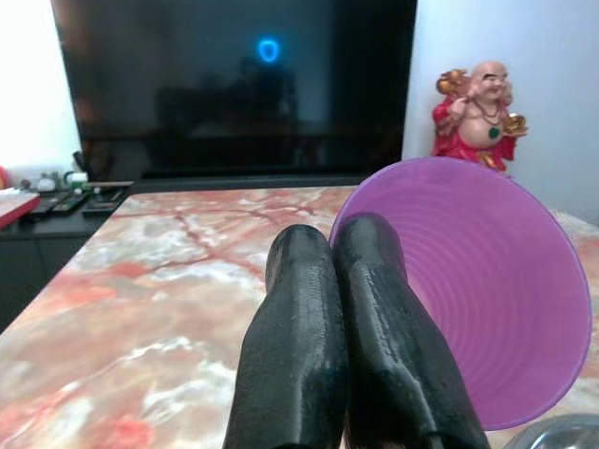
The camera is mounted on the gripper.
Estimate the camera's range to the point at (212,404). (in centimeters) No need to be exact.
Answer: 31 cm
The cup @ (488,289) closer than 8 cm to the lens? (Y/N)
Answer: N
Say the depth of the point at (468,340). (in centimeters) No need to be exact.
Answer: 14 cm
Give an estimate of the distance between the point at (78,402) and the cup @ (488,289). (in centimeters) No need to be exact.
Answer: 33 cm
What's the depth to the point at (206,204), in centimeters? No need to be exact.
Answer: 79 cm
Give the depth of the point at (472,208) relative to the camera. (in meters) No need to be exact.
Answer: 0.13 m
